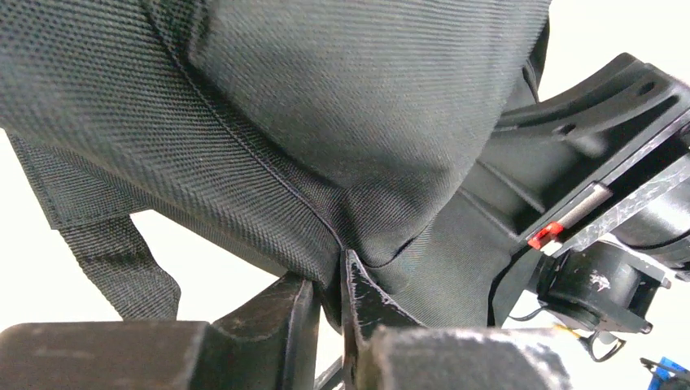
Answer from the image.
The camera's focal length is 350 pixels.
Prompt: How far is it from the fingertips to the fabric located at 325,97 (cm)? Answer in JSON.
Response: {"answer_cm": 7.5}

